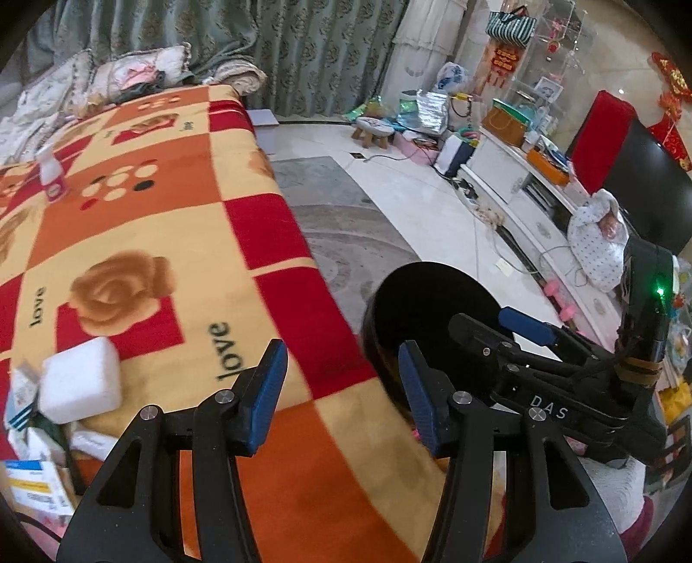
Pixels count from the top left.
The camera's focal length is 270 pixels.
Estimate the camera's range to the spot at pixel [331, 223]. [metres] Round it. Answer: 1.08 metres
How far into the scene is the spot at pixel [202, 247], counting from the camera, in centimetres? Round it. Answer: 26 centimetres
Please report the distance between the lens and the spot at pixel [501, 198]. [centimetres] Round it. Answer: 137 centimetres
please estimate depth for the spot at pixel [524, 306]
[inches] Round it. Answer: 42 inches
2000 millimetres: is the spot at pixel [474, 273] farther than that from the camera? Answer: No
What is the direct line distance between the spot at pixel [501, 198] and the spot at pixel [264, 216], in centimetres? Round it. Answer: 158 centimetres
